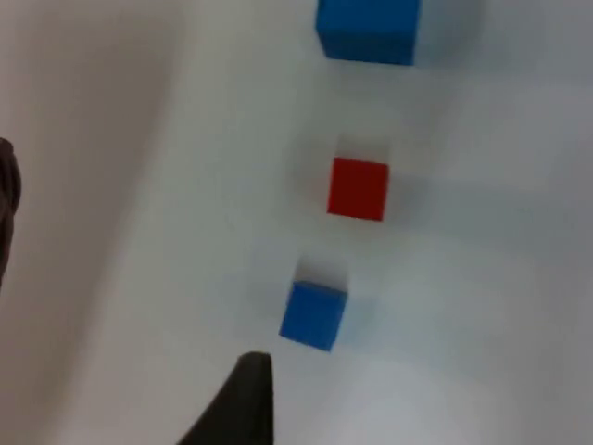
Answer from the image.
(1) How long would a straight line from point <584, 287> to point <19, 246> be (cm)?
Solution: 35.0
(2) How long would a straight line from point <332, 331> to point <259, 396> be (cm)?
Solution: 22.0
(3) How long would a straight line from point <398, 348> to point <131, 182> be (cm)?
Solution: 19.8
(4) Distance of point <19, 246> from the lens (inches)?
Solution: 15.1
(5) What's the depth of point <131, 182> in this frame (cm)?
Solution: 36.7
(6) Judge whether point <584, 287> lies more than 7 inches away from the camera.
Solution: yes
